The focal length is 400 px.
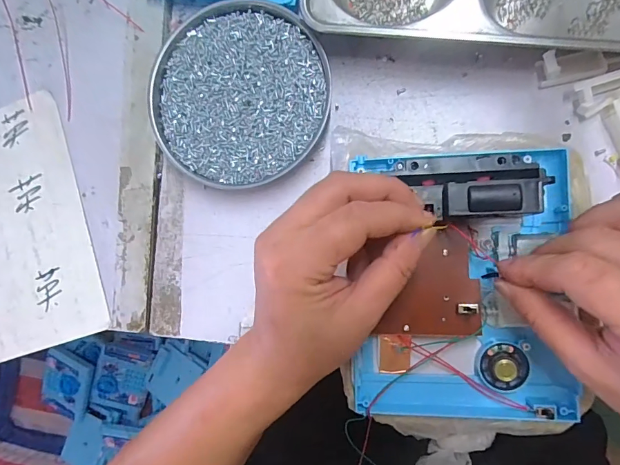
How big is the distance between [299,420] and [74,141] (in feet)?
1.03

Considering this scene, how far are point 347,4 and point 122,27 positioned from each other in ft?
0.60

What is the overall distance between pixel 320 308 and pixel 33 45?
351 mm

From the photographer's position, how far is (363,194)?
0.664ft

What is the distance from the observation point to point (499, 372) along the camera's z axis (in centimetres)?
23.8

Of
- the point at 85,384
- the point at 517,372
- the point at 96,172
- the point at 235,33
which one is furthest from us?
the point at 85,384

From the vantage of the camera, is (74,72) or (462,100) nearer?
(462,100)

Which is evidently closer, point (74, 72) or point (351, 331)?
point (351, 331)

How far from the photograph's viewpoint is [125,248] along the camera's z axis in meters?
0.33

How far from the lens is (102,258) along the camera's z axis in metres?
0.33

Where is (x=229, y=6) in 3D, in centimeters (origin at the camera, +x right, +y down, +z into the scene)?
(-5.9, -16.8, 30.0)

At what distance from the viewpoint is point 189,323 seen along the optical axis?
32.4 cm

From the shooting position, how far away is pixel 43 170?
0.35 metres

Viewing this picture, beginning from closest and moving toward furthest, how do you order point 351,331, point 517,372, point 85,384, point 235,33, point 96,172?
point 351,331 < point 517,372 < point 235,33 < point 96,172 < point 85,384

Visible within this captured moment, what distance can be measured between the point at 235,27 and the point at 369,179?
0.593 ft

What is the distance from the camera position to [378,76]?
0.30 metres

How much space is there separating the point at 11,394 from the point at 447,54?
1.36 m

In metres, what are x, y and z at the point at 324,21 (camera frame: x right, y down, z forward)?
(0.010, -0.139, 0.265)

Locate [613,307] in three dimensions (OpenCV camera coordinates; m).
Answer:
(0.125, 0.031, 0.160)

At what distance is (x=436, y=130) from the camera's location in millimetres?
291

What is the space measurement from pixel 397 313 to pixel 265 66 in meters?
0.20

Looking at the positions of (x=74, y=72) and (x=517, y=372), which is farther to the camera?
(x=74, y=72)

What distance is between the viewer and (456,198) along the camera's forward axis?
0.726 ft
